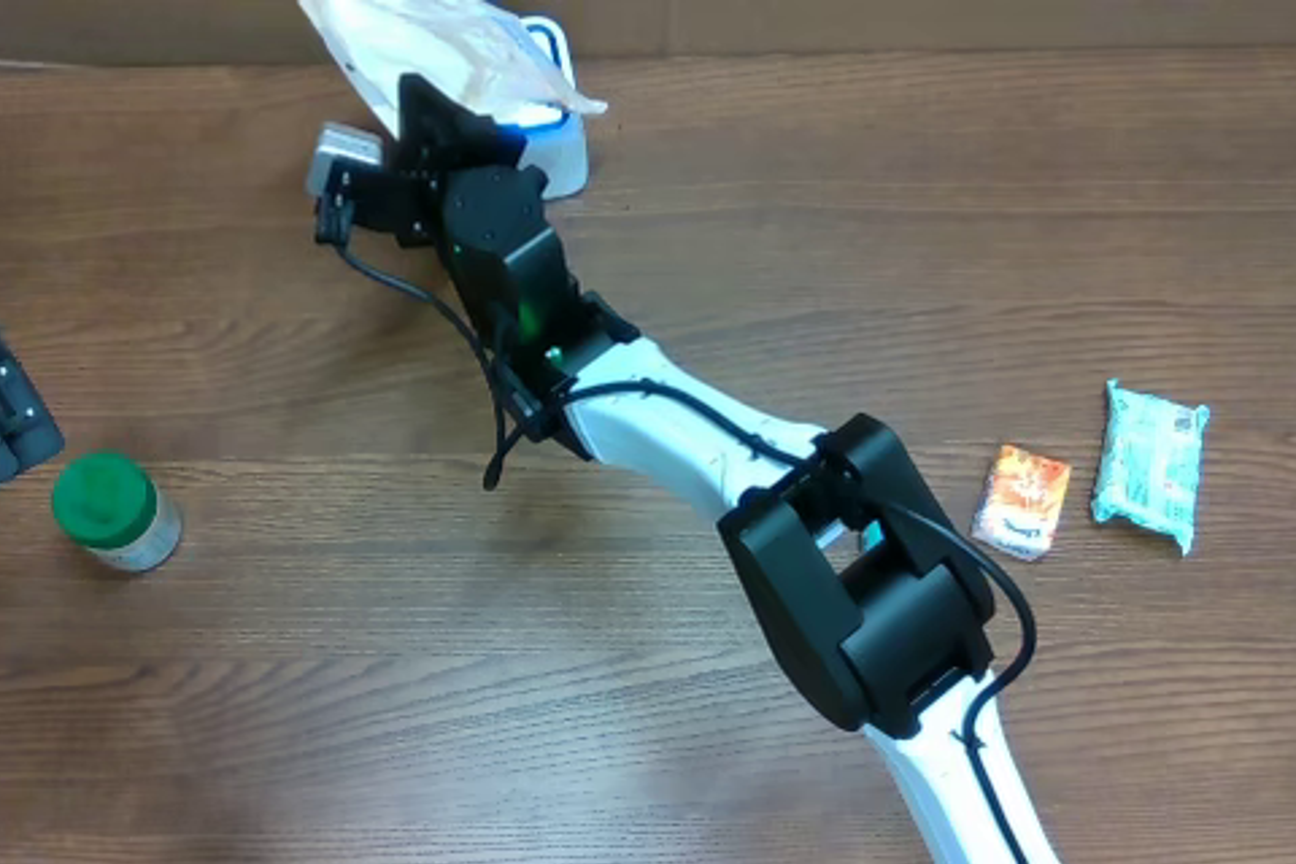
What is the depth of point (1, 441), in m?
0.53
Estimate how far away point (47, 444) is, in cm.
55.6
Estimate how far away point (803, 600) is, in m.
0.55
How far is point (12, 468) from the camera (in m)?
0.53
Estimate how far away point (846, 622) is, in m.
0.56
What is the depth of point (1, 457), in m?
0.53
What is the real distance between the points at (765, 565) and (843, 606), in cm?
4.3
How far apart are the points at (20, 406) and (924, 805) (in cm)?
47.8
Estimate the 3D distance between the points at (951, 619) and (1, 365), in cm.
44.5
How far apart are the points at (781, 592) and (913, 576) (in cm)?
7.2
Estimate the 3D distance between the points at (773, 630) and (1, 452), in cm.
35.7
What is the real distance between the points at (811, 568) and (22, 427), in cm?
35.8
